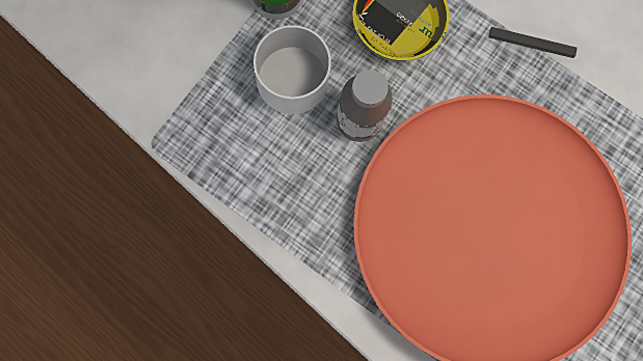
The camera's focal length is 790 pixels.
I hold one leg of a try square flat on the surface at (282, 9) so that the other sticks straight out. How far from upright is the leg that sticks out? 90°
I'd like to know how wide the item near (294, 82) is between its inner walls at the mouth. 2.6 in
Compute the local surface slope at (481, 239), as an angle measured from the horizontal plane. 0°
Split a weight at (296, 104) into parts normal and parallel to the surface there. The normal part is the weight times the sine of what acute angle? 0°
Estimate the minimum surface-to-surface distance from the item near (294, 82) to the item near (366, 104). 0.7 in
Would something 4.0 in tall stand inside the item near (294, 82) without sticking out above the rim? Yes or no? no
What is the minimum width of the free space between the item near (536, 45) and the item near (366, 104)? 5.3 in
